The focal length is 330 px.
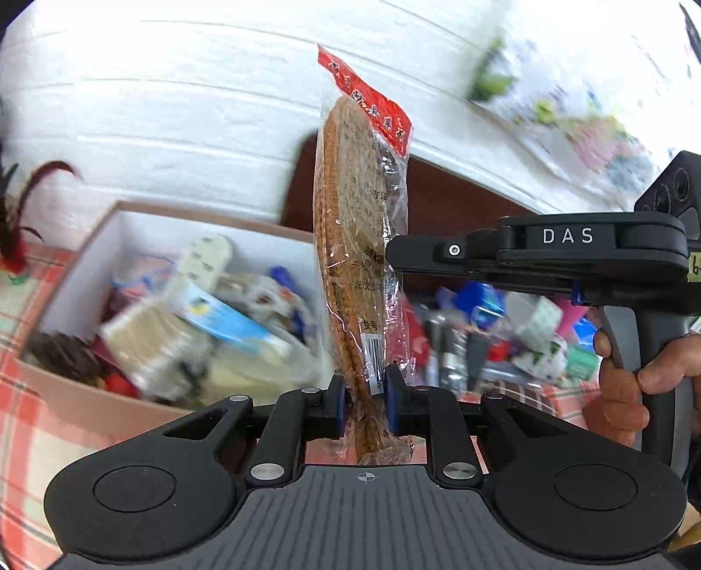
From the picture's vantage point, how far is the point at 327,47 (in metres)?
0.28

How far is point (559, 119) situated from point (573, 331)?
0.47 metres

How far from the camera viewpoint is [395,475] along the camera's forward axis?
6.0cm

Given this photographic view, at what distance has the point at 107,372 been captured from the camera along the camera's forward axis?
247 millimetres

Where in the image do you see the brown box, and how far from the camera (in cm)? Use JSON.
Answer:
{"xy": [87, 249], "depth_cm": 27.2}

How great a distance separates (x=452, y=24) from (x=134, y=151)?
41.7 cm

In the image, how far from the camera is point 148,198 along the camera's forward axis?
1.187 feet

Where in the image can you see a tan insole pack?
(359, 246)

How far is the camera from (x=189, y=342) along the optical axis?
0.27 m

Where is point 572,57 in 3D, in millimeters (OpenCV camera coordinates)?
(247, -283, 247)

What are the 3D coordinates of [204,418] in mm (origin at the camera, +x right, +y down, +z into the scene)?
(-44, 33, 79)

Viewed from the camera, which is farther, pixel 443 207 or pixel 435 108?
pixel 443 207

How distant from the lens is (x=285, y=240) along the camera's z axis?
416 millimetres

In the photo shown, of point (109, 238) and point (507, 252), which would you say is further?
point (109, 238)

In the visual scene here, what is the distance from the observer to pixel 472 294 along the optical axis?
475 mm

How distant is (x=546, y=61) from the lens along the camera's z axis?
0.847ft

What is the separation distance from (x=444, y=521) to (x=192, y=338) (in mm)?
291

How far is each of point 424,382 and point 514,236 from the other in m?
0.34

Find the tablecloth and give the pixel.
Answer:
(26,421)

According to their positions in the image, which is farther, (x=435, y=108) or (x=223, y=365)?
(x=435, y=108)
